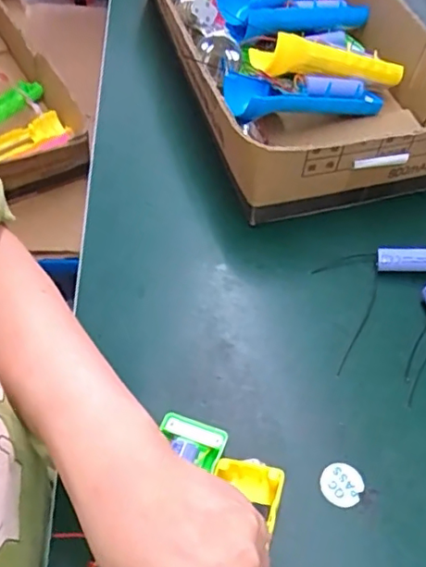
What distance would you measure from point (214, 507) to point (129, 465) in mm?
43

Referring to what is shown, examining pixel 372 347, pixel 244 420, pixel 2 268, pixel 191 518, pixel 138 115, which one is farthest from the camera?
pixel 138 115

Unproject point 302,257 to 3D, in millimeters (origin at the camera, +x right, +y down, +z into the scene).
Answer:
(74, -20, 462)

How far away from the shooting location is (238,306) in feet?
1.410

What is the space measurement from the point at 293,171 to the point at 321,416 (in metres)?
0.187

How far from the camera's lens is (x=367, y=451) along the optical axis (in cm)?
35.7

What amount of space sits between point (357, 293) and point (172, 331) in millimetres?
149

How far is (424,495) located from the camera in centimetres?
34.2

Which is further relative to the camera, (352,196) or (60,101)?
(60,101)

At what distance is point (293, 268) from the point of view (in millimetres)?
456

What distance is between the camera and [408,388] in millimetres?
389

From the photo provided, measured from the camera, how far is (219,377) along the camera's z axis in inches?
15.40

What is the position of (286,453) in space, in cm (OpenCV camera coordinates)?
(4.8, 11.1, 35.8)

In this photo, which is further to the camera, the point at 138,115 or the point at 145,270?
the point at 138,115

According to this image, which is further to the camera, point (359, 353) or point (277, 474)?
point (359, 353)

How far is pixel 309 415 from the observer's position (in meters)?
0.374

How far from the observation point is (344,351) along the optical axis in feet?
1.339

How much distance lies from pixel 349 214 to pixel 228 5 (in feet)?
0.832

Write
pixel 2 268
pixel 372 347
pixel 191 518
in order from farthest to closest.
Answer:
1. pixel 372 347
2. pixel 2 268
3. pixel 191 518

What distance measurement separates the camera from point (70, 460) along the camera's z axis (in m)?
0.245

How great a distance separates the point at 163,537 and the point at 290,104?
39.2cm

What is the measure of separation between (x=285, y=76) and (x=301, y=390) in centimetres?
30.1

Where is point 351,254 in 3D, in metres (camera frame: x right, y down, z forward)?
(0.115, -0.023, 0.461)
